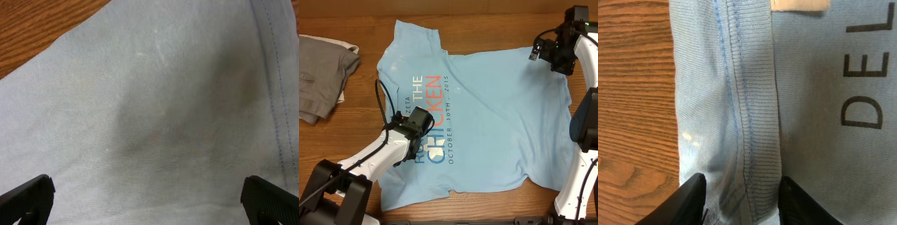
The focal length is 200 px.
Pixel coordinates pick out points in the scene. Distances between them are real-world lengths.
| Distance (point (778, 142), point (820, 52)) | 41 millimeters. |
| 3D distance between the ribbed collar @ (755, 112) and point (883, 88) | 49 millimeters. |
| point (747, 109) vs point (894, 93) depth delta | 21 millimeters. |
| deeper of the ribbed collar @ (755, 112) and point (674, 108) | Point (674, 108). |
